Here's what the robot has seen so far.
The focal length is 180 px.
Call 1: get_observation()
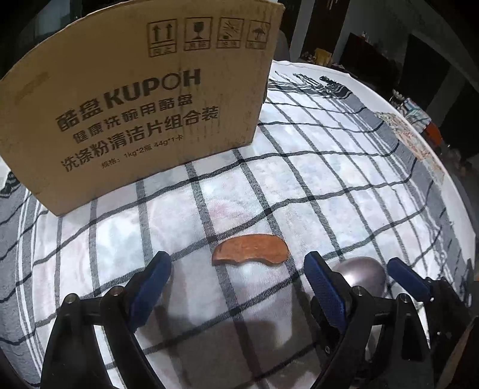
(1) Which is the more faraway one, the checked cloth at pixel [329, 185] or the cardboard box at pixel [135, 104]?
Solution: It's the checked cloth.
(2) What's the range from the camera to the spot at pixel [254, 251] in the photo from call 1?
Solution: Looks like 13 cm.
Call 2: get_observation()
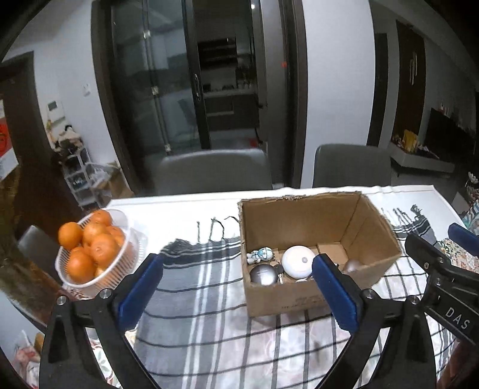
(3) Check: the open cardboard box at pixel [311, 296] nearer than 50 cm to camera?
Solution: Yes
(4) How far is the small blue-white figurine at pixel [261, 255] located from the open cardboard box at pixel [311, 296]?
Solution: It comes to 14 cm.
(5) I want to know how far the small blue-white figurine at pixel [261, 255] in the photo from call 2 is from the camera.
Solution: Close to 34 cm.
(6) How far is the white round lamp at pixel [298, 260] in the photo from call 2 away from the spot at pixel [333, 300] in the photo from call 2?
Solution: Around 26 cm, point to point.
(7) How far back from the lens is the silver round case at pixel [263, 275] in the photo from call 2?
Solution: Roughly 31 cm.
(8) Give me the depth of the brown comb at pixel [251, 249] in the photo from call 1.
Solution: The brown comb at pixel [251, 249] in the photo from call 1 sits about 13 cm away.
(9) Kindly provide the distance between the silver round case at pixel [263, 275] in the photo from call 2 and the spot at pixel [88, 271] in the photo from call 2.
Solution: approx 35 cm
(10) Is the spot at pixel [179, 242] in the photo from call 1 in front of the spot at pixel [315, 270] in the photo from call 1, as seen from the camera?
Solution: No
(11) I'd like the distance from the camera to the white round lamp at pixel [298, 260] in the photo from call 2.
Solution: Approximately 32 cm.
